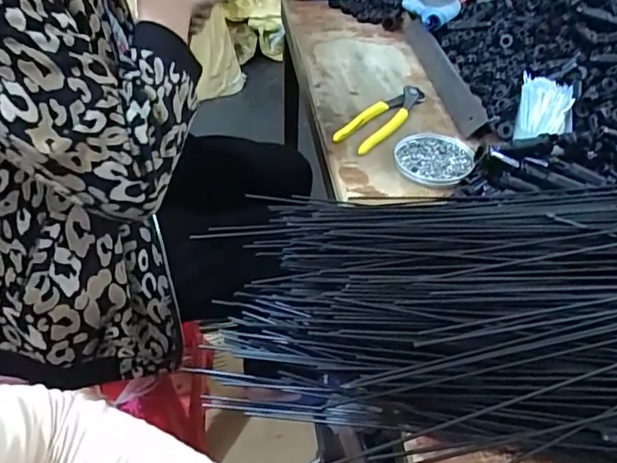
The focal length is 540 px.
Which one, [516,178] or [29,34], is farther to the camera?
[516,178]

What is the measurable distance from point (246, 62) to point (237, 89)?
276 mm

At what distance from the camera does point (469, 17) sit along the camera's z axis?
0.85 metres

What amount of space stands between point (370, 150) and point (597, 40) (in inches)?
13.68

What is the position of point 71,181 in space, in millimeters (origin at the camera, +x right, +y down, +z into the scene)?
(-214, -45, 491)

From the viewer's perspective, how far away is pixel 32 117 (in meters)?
0.46

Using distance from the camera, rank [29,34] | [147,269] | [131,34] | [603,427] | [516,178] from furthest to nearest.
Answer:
[131,34] → [147,269] → [516,178] → [29,34] → [603,427]

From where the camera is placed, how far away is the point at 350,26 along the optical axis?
0.88 m

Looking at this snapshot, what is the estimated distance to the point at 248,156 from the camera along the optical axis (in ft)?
3.01

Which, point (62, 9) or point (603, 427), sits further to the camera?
point (62, 9)

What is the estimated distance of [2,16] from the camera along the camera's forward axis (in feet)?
1.42

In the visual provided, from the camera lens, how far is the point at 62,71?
46.3 cm

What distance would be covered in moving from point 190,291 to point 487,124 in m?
0.43

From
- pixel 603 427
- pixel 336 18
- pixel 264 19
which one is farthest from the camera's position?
pixel 264 19

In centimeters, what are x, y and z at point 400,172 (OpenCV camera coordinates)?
(10.3, -6.6, 59.7)

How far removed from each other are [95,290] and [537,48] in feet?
2.17

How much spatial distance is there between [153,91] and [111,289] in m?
0.23

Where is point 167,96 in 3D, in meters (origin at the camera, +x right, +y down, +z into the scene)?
(-0.138, -0.132, 0.528)

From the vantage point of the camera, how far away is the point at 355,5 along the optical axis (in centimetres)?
92.3

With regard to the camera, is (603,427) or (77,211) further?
(77,211)

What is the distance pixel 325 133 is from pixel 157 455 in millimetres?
427

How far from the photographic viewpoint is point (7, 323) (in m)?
0.62

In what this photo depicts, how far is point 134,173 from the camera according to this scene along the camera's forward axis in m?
0.51
